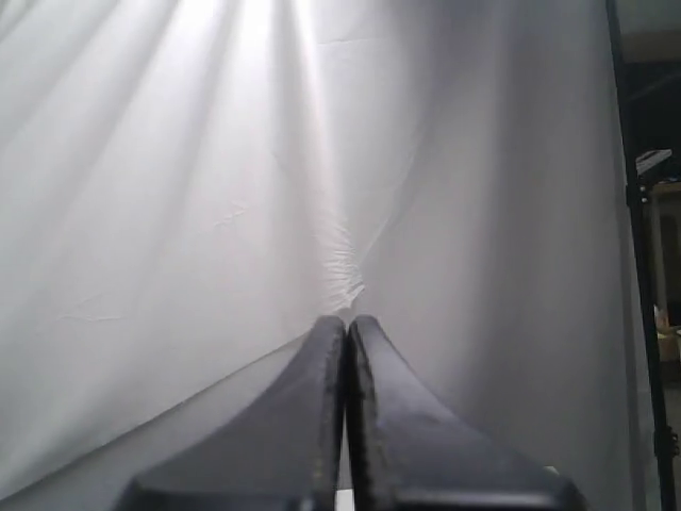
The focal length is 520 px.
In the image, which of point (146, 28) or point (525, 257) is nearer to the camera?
point (146, 28)

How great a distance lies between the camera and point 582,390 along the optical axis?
0.966 m

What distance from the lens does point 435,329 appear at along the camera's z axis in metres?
0.939

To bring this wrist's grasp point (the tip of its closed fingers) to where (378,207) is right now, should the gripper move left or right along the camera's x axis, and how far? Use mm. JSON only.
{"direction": "right", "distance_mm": 66}

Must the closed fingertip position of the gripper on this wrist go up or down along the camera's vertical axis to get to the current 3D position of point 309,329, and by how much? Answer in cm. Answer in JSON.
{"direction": "down", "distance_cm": 13.5}

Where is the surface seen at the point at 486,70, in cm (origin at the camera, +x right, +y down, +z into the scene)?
(25.3, -28.0, 90.6)

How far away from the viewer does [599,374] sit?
968 millimetres

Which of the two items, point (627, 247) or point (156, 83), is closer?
point (156, 83)

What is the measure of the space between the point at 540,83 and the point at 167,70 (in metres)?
0.636

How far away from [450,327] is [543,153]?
34.5cm

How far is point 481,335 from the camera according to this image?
3.104ft

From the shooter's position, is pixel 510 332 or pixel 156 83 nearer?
pixel 156 83

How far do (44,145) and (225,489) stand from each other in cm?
96.1

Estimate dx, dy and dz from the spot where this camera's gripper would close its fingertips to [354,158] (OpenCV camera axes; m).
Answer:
(0.025, -0.165, 0.787)

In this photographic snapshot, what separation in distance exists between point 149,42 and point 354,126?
370mm

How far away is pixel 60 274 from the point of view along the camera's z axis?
2.956 feet

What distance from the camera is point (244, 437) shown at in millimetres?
67

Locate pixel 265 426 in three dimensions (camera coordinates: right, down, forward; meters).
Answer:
(-0.010, 0.026, 0.070)

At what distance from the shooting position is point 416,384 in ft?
0.281

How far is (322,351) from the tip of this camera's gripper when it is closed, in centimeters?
2.6

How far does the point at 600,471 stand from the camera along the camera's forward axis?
3.189ft

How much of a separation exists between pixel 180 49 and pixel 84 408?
2.103ft

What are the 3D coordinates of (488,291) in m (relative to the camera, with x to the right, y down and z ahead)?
(0.267, 0.102, 0.940)

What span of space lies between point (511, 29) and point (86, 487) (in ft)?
3.584

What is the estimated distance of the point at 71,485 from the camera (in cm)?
93.7
